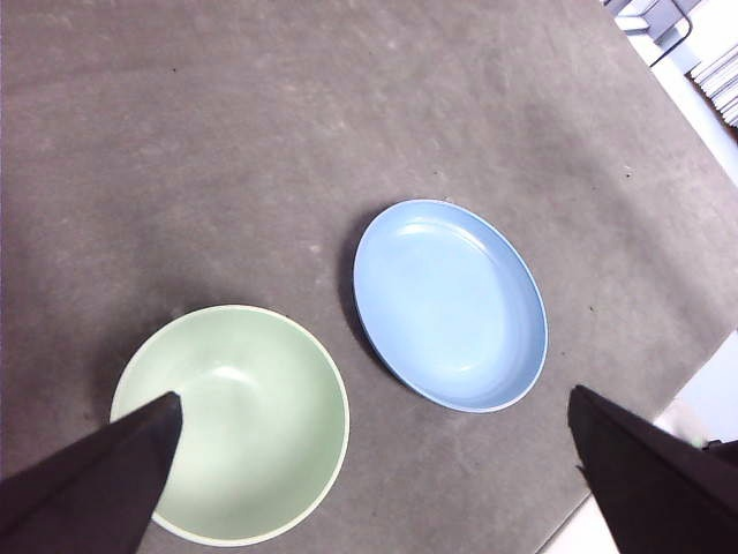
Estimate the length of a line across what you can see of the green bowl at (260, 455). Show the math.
Real size ≈ 13.6 cm
Edge pixels: (190, 314), (283, 531)
Size in the image = √((283 - 190)² + (531 - 314)²) = 236 px
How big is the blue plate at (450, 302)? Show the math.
Real size ≈ 19.8 cm
Edge pixels: (385, 210), (513, 402)
Size in the image = √((513 - 385)² + (402 - 210)²) = 231 px
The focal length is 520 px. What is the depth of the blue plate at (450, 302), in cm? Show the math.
Depth = focal length × real size / size in the image = 520 × 19.8 / 231 = 44.6 cm
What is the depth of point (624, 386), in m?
0.548
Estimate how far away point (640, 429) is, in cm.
9.8
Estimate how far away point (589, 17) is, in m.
0.903
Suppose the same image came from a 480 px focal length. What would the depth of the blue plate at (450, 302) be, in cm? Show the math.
Depth = focal length × real size / size in the image = 480 × 19.8 / 231 = 41.1 cm
